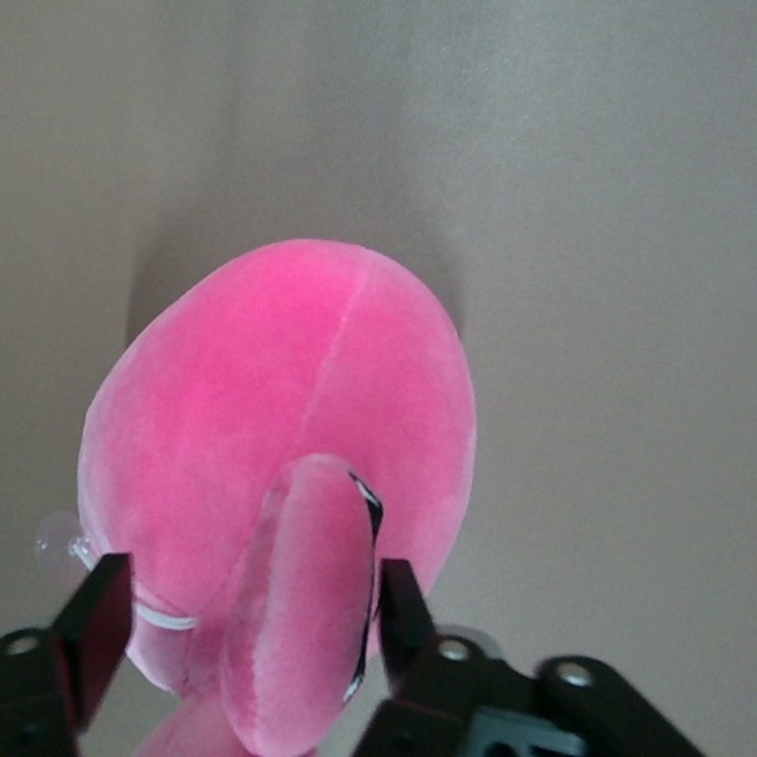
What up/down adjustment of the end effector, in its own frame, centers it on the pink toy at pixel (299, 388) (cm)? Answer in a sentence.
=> The gripper's vertical error to the pink toy at pixel (299, 388), expressed in its own frame, is 6 cm up.
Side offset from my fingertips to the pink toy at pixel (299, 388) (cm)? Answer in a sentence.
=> The side-to-side move that centers the gripper on the pink toy at pixel (299, 388) is 1 cm to the right.
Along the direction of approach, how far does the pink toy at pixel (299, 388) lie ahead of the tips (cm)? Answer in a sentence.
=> The gripper's remaining advance to be level with the pink toy at pixel (299, 388) is 1 cm.
